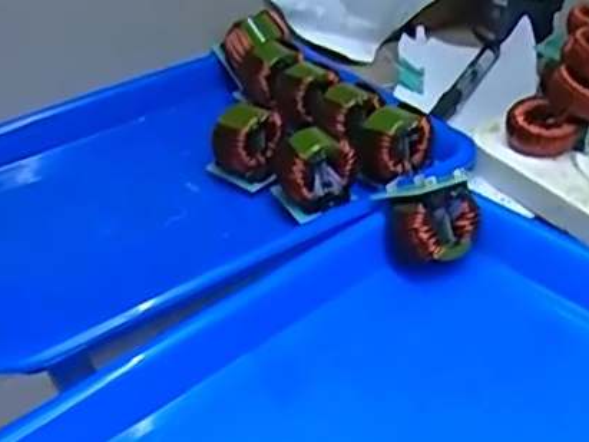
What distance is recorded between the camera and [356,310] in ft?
1.479

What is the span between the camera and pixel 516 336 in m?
0.428

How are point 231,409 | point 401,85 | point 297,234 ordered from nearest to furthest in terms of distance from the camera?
point 231,409, point 297,234, point 401,85

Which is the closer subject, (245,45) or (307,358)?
(307,358)

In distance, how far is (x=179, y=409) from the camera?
39.9 cm

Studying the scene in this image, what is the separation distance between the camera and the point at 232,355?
1.386 ft

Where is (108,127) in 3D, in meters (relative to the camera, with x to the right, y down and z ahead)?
(-0.144, -0.073, 0.628)

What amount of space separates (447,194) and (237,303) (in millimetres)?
131

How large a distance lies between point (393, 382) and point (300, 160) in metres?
0.150

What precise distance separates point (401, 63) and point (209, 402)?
36.5 cm

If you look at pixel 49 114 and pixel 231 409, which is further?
pixel 49 114

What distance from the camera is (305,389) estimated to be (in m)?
0.416

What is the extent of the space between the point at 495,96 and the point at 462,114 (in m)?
0.046

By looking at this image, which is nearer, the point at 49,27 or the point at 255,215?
the point at 255,215

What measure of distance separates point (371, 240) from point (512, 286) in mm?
82

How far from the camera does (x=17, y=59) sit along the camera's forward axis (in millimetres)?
673

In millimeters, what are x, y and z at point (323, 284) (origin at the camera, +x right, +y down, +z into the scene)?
(16, 35, 453)

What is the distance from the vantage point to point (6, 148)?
1.953 feet

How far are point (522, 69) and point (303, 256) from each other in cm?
34.4

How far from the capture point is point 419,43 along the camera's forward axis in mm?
712

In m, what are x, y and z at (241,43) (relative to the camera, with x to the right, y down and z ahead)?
(-0.042, -0.141, 0.647)

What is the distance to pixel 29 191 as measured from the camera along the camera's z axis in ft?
2.071

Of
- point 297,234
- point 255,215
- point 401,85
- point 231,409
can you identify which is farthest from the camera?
point 401,85
